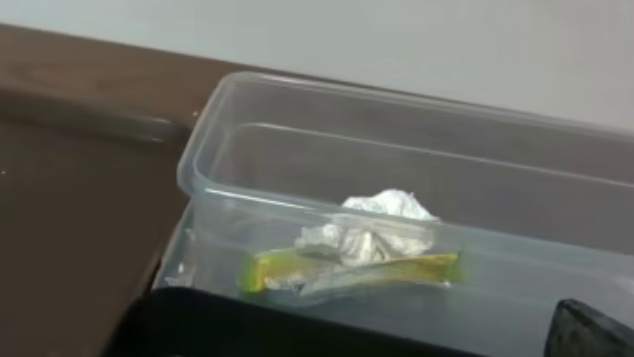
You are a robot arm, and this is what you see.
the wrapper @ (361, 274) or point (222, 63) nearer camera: The wrapper @ (361, 274).
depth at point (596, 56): 55.7 cm.
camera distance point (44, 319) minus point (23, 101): -15.3 cm.
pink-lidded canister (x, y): Pink-lidded canister not found.
